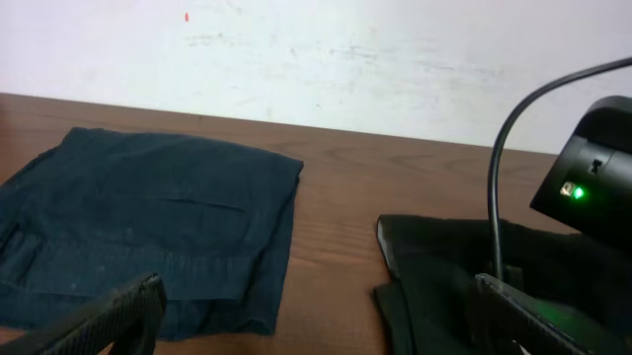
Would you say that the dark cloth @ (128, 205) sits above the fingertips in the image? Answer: yes
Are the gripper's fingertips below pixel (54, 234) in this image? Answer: yes
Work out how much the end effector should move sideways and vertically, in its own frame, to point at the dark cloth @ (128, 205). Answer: 175 millimeters to the left; 80 millimeters down
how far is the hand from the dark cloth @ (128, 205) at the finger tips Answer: 265 millimeters
